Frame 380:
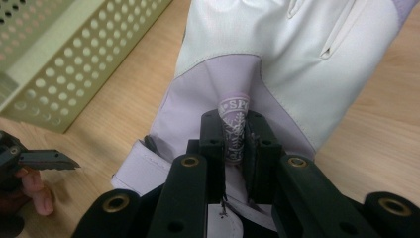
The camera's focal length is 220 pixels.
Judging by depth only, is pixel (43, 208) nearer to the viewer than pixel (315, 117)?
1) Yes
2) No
2) No
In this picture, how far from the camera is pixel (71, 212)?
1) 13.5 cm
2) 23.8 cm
2) 23.8 cm
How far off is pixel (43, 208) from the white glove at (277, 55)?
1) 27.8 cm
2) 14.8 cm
1) 27.8 cm
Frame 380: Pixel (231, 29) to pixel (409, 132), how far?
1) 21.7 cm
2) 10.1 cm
1) 21.7 cm
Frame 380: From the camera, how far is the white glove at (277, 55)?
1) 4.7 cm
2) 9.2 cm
2) 9.2 cm
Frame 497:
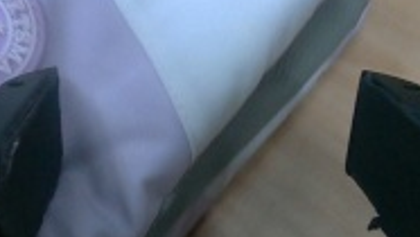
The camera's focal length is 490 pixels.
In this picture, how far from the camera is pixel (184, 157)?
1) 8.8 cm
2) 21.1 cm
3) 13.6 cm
1) 8.8 cm
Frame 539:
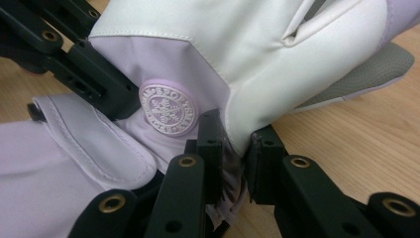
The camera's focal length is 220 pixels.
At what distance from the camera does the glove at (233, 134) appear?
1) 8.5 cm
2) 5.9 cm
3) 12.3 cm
1) 8.5 cm
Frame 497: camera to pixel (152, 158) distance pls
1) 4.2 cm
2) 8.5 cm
2) 8.5 cm
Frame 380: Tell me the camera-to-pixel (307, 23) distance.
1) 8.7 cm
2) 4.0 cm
1) 8.7 cm
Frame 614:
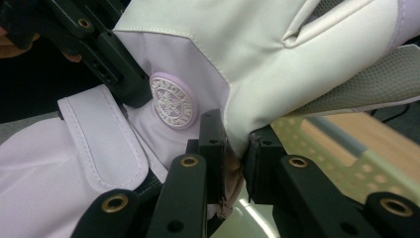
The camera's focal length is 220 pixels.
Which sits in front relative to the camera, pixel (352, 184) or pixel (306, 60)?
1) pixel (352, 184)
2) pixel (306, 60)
2) pixel (306, 60)
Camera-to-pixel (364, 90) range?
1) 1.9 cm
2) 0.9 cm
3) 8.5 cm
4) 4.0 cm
3) 8.5 cm
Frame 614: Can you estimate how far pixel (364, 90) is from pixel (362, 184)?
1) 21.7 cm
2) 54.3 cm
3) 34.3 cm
1) 21.7 cm
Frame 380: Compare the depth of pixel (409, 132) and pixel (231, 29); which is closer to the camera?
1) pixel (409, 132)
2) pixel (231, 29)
2) pixel (231, 29)
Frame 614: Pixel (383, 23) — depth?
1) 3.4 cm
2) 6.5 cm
2) 6.5 cm
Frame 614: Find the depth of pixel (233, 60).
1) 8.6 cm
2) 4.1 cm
1) 8.6 cm
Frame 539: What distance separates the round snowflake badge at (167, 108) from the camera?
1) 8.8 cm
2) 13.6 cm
1) 8.8 cm
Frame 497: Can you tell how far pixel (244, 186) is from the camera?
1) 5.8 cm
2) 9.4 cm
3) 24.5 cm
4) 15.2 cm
4) 15.2 cm
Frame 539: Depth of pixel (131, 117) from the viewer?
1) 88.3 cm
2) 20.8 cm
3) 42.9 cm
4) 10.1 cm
4) 10.1 cm
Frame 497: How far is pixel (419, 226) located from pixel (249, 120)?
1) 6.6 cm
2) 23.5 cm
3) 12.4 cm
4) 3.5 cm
1) 6.6 cm
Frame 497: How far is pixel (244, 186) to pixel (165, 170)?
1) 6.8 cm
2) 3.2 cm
1) 6.8 cm
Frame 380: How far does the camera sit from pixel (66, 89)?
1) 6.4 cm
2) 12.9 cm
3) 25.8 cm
3) 25.8 cm
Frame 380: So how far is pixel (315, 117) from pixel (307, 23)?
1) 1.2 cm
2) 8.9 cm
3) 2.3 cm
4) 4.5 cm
4) 4.5 cm
